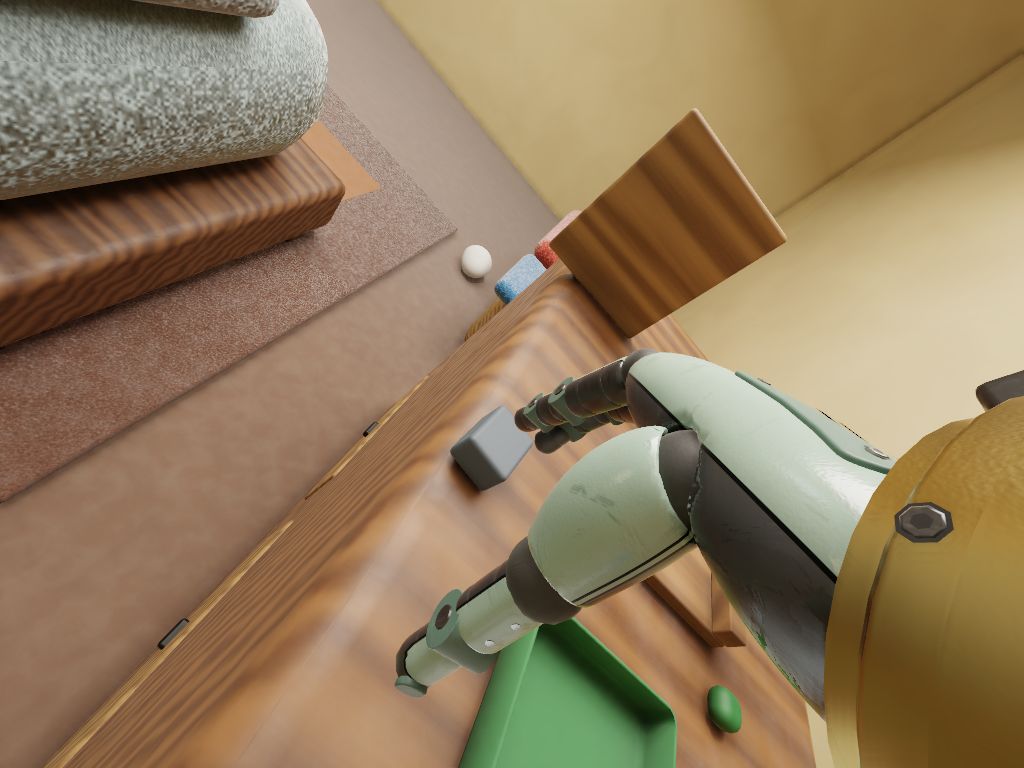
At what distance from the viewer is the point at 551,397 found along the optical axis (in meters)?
0.156

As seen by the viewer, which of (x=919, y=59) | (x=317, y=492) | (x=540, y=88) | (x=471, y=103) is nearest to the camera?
(x=317, y=492)

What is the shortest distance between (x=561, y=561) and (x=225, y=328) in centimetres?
123.2

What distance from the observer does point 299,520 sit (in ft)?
1.946

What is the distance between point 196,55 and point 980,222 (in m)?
1.985

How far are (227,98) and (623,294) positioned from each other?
790mm

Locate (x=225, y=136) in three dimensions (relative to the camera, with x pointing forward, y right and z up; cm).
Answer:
(79.4, -54.9, 47.4)

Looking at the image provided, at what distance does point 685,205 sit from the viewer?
0.481 m

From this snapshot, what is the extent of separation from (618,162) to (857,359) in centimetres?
195.8

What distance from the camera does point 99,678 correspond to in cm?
68.8

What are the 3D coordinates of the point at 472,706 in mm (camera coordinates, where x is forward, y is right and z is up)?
(231, -22, -180)

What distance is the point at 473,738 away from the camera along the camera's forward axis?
21.6 centimetres

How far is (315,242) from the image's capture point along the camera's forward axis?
1366mm

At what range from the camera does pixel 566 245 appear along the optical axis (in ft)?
1.825

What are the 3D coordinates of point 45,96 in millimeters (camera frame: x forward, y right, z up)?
(534, -601, 371)

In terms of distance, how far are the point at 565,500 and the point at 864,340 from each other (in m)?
1.531

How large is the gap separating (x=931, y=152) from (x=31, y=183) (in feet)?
9.163

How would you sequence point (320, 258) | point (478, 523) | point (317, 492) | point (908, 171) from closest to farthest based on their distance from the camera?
point (478, 523), point (317, 492), point (320, 258), point (908, 171)

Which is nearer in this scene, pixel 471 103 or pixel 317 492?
pixel 317 492

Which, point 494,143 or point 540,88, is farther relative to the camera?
point 494,143

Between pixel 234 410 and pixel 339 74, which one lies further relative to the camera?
pixel 339 74

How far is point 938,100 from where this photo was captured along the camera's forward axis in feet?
6.488

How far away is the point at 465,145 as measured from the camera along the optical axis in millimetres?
2474
